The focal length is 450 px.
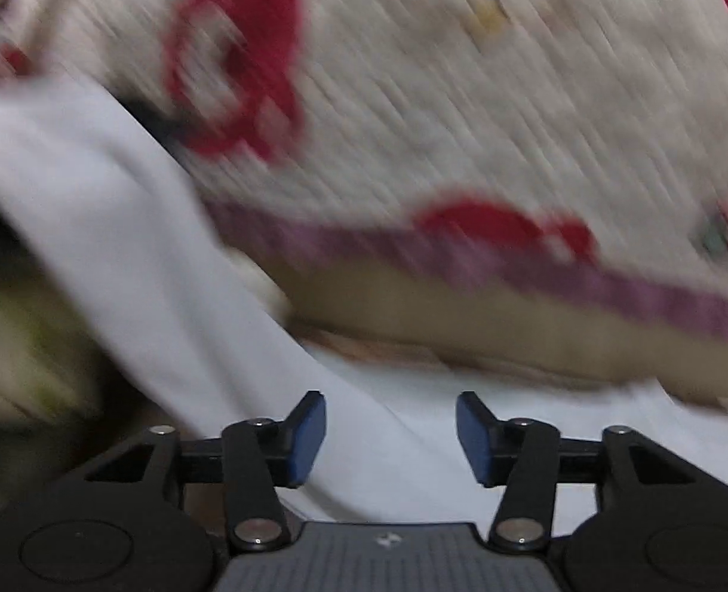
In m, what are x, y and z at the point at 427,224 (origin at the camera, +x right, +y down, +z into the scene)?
(0.058, -0.066, 0.401)

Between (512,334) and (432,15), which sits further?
(512,334)

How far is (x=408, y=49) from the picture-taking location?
1.145 feet

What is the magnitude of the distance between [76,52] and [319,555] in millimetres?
653

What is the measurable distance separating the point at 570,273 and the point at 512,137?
13.6 cm

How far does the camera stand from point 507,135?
351 mm

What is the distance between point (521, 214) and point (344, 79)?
0.202m

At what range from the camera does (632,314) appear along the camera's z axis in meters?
0.374

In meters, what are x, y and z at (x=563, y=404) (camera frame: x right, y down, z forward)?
(0.183, 0.100, 0.371)

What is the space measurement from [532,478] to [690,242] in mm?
373

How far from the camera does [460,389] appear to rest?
1.380ft

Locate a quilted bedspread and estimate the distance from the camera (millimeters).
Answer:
(561, 78), 316 millimeters

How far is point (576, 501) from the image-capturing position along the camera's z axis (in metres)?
0.277

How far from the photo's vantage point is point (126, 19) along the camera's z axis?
0.424 meters

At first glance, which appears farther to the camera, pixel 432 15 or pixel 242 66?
pixel 242 66

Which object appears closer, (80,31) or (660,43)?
(660,43)

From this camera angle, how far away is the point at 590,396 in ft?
1.263

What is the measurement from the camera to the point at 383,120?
0.380 metres
